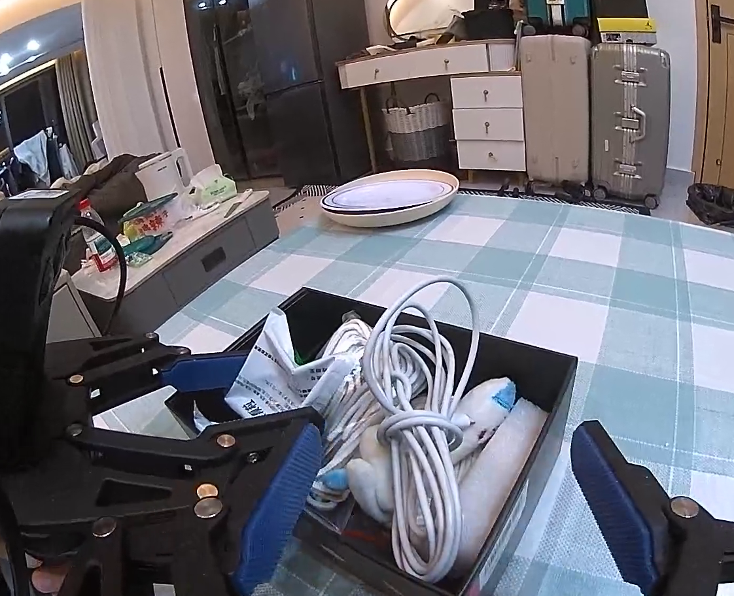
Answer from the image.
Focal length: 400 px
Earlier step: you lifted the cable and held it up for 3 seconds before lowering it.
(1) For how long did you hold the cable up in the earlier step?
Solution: 3 seconds.
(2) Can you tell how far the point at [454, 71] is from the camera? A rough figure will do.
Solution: It's roughly 163 cm from the lens.
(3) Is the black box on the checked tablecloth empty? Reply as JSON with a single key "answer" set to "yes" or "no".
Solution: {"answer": "no"}
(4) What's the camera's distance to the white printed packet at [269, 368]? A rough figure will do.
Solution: Depth: 20 cm.
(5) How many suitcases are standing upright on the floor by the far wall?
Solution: Two suitcases.
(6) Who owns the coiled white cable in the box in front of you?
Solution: Can't tell from the photo.
